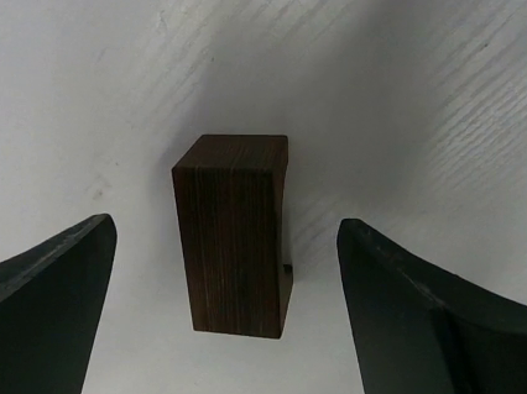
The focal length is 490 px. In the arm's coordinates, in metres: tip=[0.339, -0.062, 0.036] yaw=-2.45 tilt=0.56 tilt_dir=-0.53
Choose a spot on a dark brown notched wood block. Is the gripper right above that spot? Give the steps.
Dark brown notched wood block: at (228, 178)
Going straight down, the gripper lands at: (225, 228)
Gap right in the picture ≈ 0.003 m
Gap up in the picture ≈ 0.019 m
Picture right, in the arm's axes = (cos(yaw), sin(yaw)) = (cos(-2.45), sin(-2.45)) = (-0.770, -0.638)
Picture up, in the arm's axes = (-sin(yaw), cos(yaw)) = (0.638, -0.770)
Move = gap right · picture right + gap up · picture up = 0.003 · (-0.770, -0.638) + 0.019 · (0.638, -0.770) = (0.010, -0.017) m
New position = tip + move = (0.339, -0.062) + (0.010, -0.017) = (0.349, -0.079) m
Length of the move = √(0.010² + (-0.017)²) = 0.01972 m
Lined up (within 0.02 m)? 0.01972 < 0.02, so yes
